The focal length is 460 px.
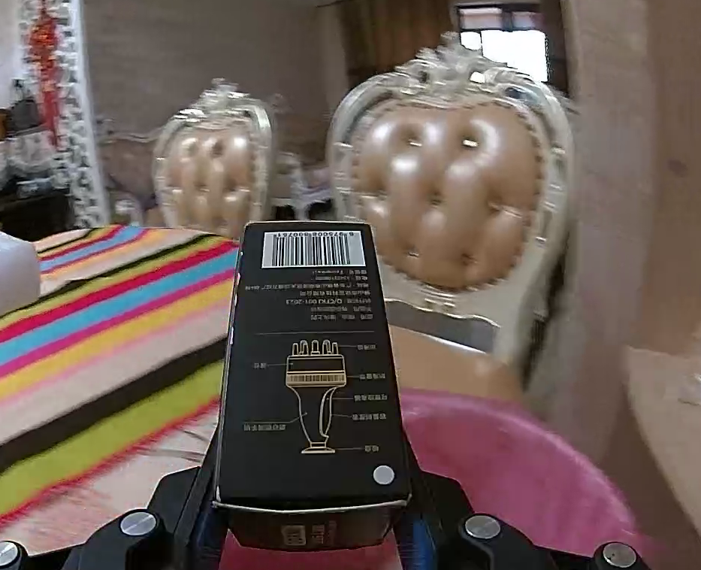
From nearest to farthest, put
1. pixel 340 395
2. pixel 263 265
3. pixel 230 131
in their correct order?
1. pixel 340 395
2. pixel 263 265
3. pixel 230 131

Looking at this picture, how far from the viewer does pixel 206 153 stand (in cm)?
138.6

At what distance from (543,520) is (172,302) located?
450 millimetres

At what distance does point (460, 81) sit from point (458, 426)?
80.5 cm

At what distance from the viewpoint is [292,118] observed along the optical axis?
508.7 cm

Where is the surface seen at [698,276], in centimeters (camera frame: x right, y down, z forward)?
(24.6, -1.2, 25.9)

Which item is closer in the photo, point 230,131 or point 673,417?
point 673,417

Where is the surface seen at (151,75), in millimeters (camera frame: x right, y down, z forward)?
(-1670, -1855, 3458)

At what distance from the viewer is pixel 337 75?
18.263 ft

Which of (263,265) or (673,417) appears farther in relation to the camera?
(673,417)

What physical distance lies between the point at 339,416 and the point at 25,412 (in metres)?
0.35

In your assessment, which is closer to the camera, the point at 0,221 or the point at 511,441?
the point at 511,441

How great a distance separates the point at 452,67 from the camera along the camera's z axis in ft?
2.91

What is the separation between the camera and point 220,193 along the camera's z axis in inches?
53.61

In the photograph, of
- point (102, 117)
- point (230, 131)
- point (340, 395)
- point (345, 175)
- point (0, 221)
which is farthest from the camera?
point (102, 117)

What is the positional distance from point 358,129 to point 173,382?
2.632 ft

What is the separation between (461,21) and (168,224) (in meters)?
4.63

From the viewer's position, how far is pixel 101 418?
0.30m

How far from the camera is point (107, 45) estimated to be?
306.1 centimetres

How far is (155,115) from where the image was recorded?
11.656 ft

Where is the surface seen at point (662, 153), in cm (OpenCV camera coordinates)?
(21.3, -9.3, 25.4)

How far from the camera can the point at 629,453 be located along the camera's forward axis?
0.25 m

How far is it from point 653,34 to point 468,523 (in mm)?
319
